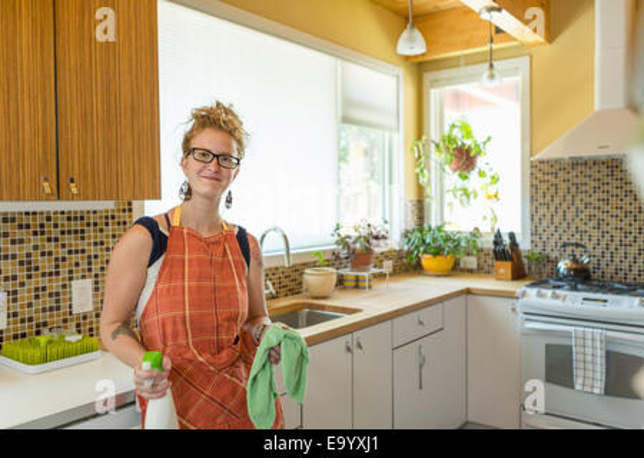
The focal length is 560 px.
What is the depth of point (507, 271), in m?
3.490
